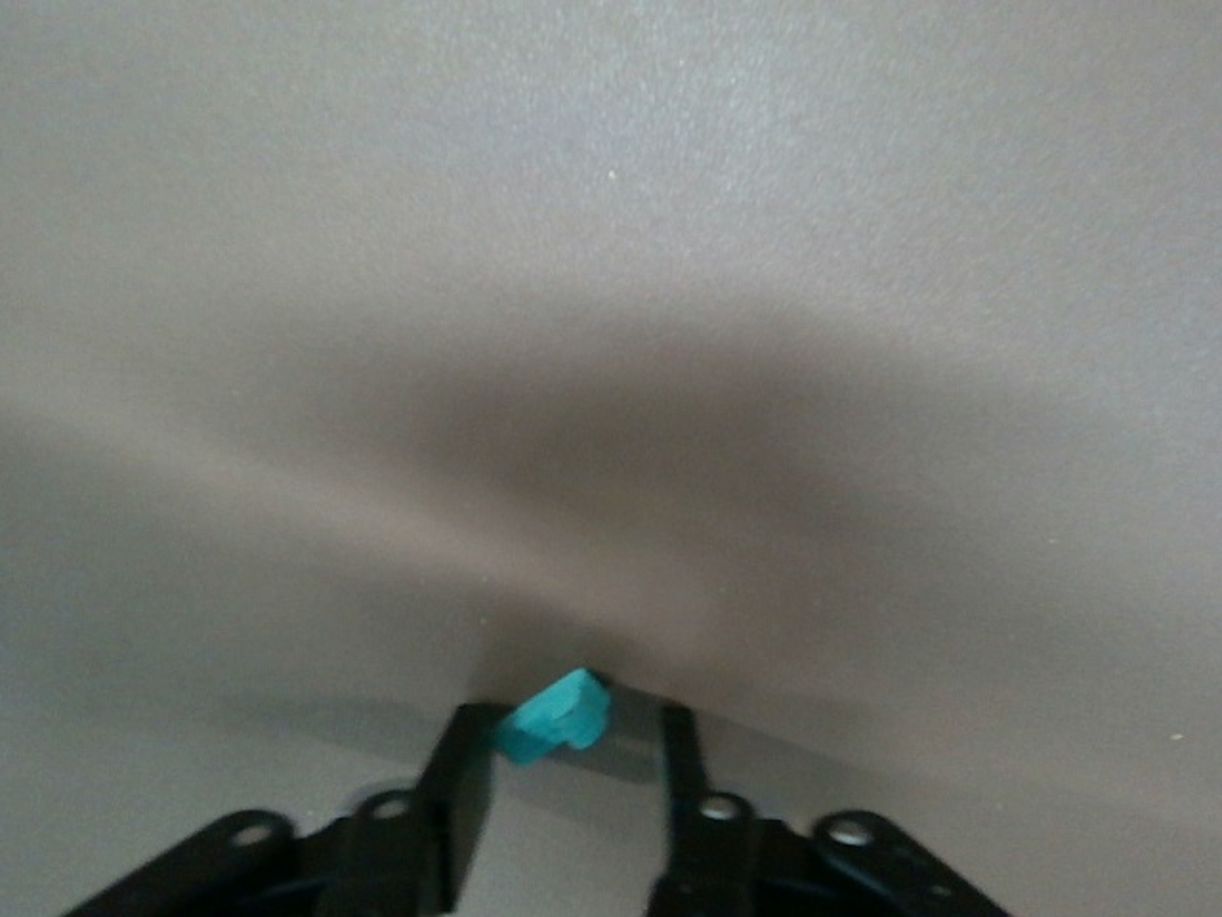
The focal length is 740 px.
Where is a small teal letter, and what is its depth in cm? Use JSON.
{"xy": [554, 721], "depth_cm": 14.3}
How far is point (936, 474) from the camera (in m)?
0.138
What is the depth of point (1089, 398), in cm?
13.3
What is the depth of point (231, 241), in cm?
13.4
